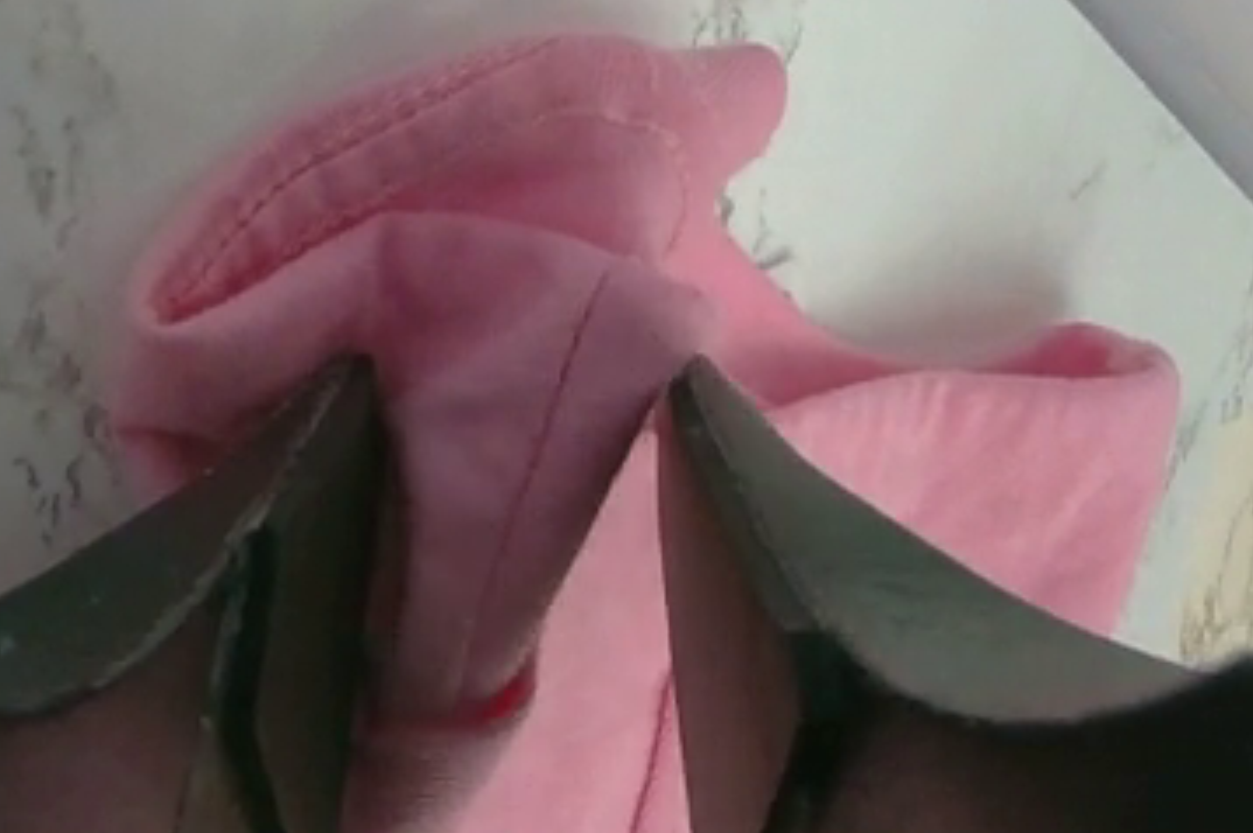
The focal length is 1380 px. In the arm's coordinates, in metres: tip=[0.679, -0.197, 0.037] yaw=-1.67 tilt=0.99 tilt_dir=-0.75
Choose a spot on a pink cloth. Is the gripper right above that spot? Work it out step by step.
Pink cloth: pixel (491, 222)
Where the gripper would land: (508, 389)
Error right in the picture ≈ -0.005 m
Error up in the picture ≈ 0.020 m
Picture right, in the arm's axes = (cos(yaw), sin(yaw)) = (cos(-1.67), sin(-1.67)) = (-0.099, -0.995)
Picture up, in the arm's axes = (-sin(yaw), cos(yaw)) = (0.995, -0.099)
Move = error right × picture right + error up × picture up = -0.005 × (-0.099, -0.995) + 0.020 × (0.995, -0.099) = (0.020, 0.003) m
Target = tip + move = (0.679, -0.197) + (0.020, 0.003) = (0.699, -0.194) m
Distance to move = √(0.020² + 0.003²) = 0.02022 m
Lined up (within 0.02 m)? 0.02022 ≥ 0.02, so no
